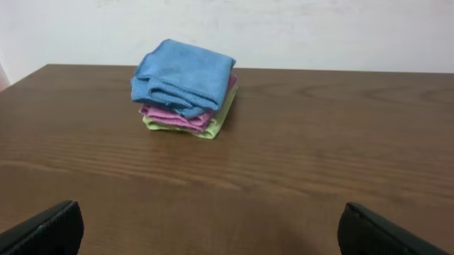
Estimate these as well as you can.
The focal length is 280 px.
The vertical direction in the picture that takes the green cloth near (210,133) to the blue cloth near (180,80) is up.
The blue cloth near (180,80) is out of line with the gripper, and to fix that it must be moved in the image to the right.
